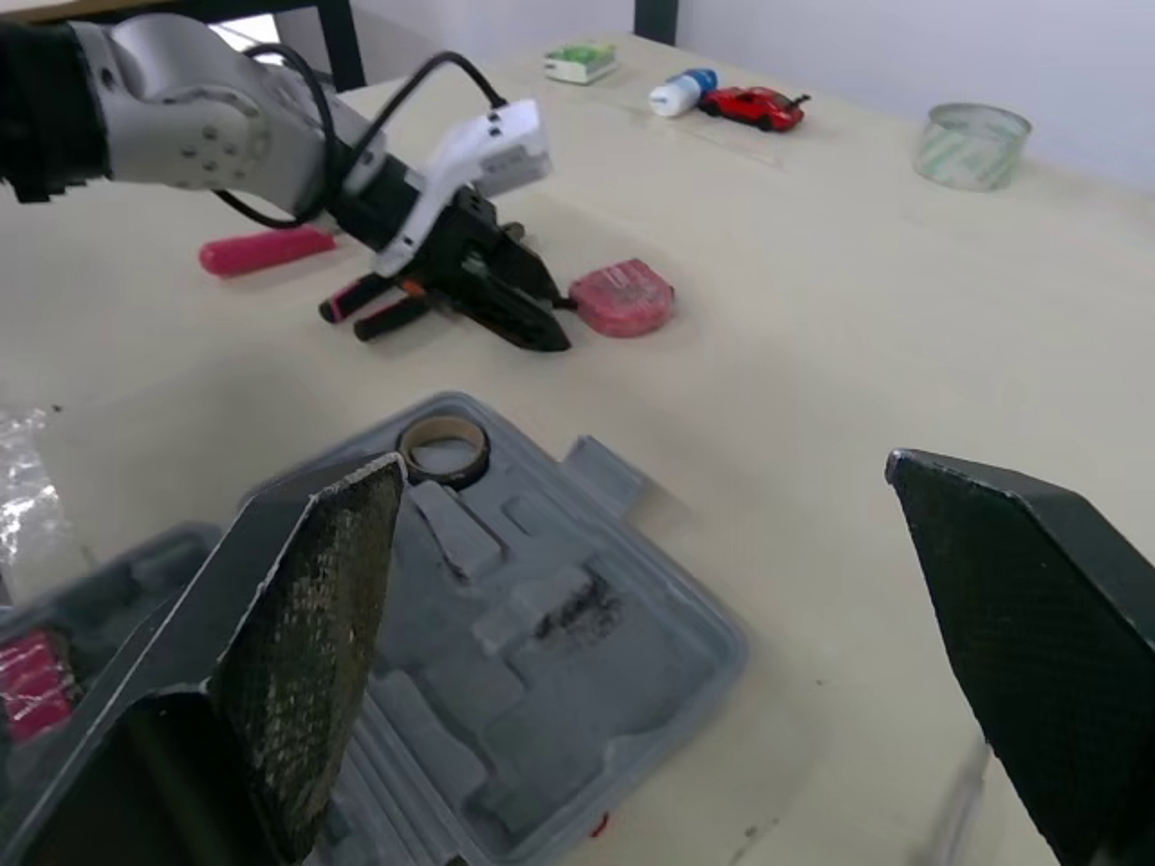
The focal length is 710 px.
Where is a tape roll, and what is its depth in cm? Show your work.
Position in the image: (439, 428)
Endpoints: (397, 441), (488, 459)
Apparent size = sqrt((488 - 397)^2 + (459 - 441)^2) = 93 px
True size: about 4.4 cm
Distance = focal length * true size / apparent size = 710 * 4.4 / 93 = 33.6 cm
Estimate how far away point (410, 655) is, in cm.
26.3
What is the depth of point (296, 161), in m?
0.340
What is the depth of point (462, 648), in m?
0.265
